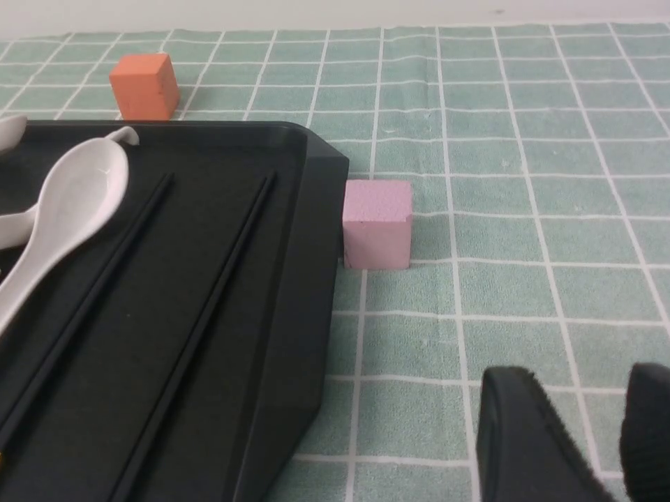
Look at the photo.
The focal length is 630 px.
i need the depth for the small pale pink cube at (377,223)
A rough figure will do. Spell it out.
Thirty-one centimetres.
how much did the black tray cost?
Can't tell the tray's price from a photo.
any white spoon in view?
yes, in the black tray
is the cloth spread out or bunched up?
It's spread out flat over the surface.
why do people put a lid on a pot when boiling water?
It traps heat so the water boils faster.
